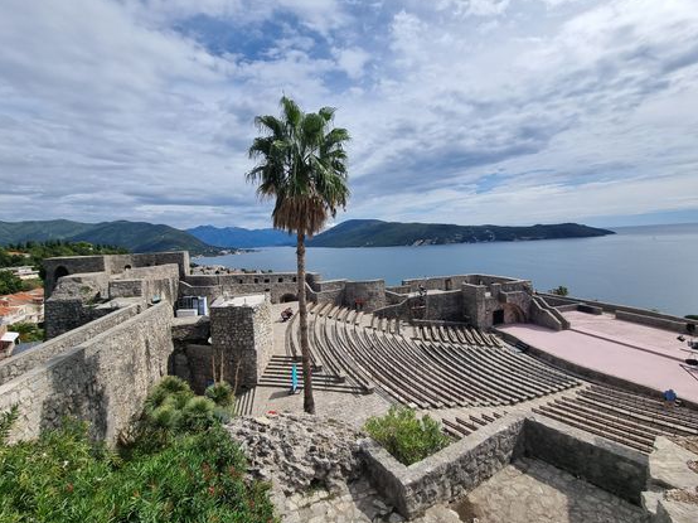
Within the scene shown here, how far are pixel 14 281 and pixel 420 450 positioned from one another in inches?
3232

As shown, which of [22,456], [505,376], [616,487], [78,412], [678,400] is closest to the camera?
[22,456]

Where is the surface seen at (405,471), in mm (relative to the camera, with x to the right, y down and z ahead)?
(872, 3269, 5260)

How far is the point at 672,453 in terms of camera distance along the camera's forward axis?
455 cm

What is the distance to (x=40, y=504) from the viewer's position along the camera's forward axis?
3.10 metres

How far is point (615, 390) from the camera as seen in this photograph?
1617 centimetres

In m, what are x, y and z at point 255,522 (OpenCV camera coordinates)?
(-1.09, 3.04, 3.96)

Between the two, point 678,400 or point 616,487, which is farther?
point 678,400

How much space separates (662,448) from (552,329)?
23465 mm

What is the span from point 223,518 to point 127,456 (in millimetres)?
5957

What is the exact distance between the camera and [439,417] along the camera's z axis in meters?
12.8

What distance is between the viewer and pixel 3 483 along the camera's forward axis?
11.2 feet

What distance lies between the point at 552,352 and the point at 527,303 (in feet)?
25.4

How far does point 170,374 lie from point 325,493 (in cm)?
1108

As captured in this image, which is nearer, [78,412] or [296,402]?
[78,412]

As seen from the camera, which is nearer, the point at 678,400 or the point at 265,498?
the point at 265,498

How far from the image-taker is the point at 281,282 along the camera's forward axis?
88.4ft

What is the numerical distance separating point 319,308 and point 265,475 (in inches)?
769

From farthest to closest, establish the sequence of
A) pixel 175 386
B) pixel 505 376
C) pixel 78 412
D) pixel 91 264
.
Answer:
pixel 91 264 → pixel 505 376 → pixel 175 386 → pixel 78 412

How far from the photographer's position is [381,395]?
13951 mm

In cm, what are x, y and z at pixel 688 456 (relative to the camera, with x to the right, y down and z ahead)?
(448, 258, 445)

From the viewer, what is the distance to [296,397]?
42.9 feet

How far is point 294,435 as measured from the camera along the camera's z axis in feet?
20.9
